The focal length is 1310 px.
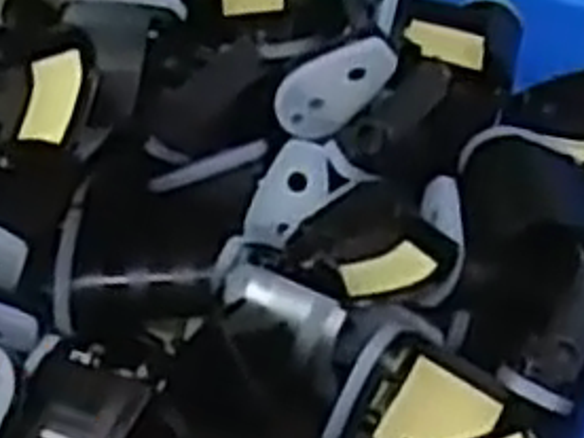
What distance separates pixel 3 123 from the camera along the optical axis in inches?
13.46

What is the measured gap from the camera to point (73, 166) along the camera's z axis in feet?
1.145

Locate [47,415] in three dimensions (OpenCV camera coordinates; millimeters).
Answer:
(-58, 47, 315)

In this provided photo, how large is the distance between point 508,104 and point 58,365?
16.0 cm

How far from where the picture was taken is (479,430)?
333mm

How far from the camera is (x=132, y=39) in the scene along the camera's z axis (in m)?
0.346

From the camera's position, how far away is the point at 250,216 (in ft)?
1.178

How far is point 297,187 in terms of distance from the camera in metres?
0.357

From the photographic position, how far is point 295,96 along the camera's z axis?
0.353 meters

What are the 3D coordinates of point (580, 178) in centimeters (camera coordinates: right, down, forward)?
(8.0, -1.1, 36.1)

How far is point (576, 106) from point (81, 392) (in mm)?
175

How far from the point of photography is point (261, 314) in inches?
13.07

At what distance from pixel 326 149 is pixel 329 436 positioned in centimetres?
7.8

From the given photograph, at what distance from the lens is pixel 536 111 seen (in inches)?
15.67

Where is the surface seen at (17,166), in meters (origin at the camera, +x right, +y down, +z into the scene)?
(-0.070, -0.014, 0.336)
